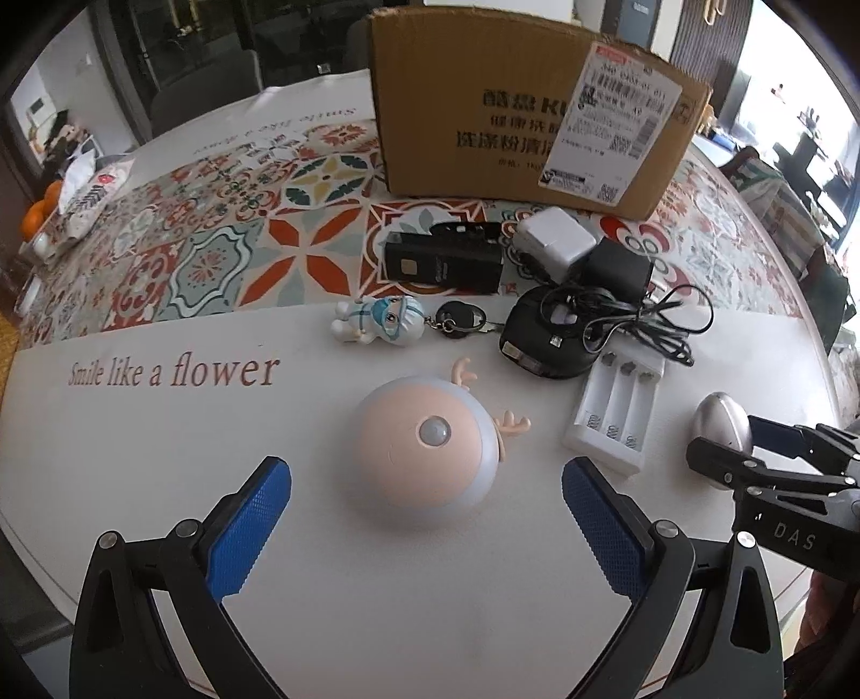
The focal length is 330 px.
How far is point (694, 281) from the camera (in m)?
0.210
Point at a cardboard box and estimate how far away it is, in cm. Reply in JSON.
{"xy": [473, 91], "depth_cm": 15.0}
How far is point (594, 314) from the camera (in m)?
0.159
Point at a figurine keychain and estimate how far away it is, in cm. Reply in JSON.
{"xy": [395, 319], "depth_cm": 16.7}
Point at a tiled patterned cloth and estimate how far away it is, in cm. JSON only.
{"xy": [222, 234], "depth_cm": 24.1}
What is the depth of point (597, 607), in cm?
12.3
